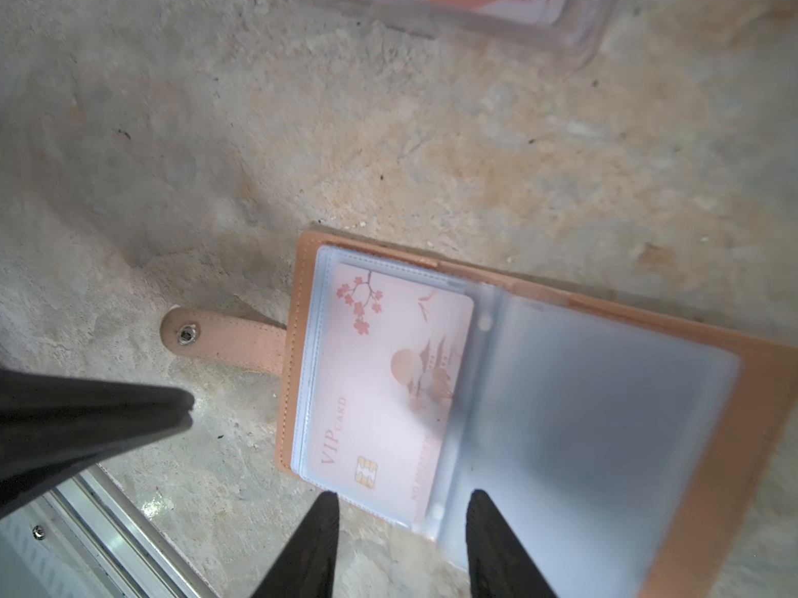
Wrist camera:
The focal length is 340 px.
(1) From the tips of the fingers, how far forward along the approach axis is the card holder at (772, 405)? Tell me briefly.
Solution: 1.5 cm more.
(2) sideways + vertical offset from gripper axis to the card holder at (772, 405)
Tell me briefly.
Solution: The move is 10.6 cm to the right and 2.1 cm up.
